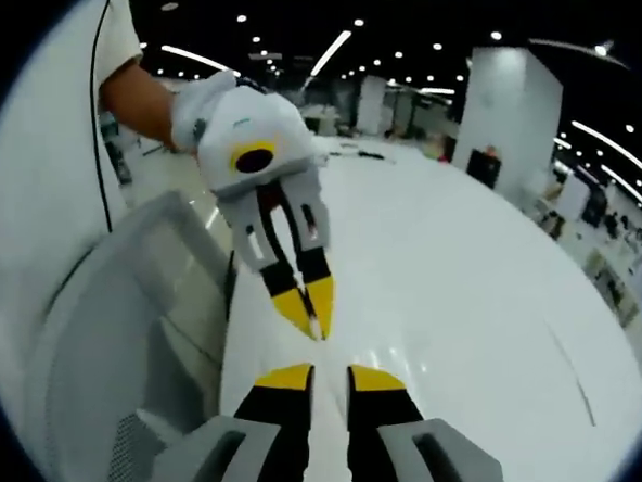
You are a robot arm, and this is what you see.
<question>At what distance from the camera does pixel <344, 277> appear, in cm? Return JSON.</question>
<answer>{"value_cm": 30.5}</answer>
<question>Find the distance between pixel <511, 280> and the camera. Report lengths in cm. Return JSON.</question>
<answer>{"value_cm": 33.9}</answer>
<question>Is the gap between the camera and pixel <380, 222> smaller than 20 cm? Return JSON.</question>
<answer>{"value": false}</answer>
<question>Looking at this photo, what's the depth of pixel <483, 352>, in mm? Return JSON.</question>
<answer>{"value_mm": 230}</answer>
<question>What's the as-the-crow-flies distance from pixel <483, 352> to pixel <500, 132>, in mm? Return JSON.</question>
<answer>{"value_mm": 2588}</answer>
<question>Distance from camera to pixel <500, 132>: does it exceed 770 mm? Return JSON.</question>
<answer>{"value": true}</answer>
